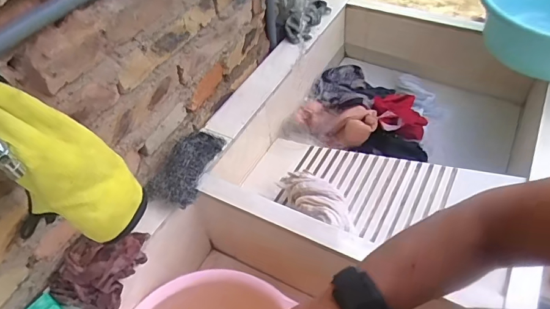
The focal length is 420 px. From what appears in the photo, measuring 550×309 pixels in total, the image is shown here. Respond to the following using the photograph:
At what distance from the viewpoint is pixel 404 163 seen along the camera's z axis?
796 mm

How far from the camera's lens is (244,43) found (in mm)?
874

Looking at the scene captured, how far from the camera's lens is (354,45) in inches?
50.58

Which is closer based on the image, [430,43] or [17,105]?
[17,105]

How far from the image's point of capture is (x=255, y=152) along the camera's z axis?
0.89m

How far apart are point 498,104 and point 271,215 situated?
817 mm

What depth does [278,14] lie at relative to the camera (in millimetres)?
1024

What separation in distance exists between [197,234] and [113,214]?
0.41 meters

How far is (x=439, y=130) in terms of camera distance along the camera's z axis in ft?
3.49

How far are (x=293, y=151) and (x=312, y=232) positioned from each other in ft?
1.08

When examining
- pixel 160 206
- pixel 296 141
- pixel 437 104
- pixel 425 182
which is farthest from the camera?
pixel 437 104

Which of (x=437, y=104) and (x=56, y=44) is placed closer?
(x=56, y=44)

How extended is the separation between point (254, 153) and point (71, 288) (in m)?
0.45

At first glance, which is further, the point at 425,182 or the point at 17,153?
the point at 425,182

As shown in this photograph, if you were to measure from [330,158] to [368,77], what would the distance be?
383 millimetres

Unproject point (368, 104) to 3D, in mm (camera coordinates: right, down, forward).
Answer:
(225, -121, 1002)

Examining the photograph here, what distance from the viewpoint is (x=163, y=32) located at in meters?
0.61

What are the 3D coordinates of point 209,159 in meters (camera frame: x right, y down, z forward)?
(-0.112, 0.009, 0.711)

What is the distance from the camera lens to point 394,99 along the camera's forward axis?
976 millimetres

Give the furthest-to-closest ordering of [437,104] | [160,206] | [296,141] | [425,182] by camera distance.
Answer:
1. [437,104]
2. [296,141]
3. [425,182]
4. [160,206]

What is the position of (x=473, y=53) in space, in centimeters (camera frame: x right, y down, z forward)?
(56.3, -28.7, 118.6)

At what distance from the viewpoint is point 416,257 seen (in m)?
0.35

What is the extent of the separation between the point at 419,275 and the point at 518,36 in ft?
2.41
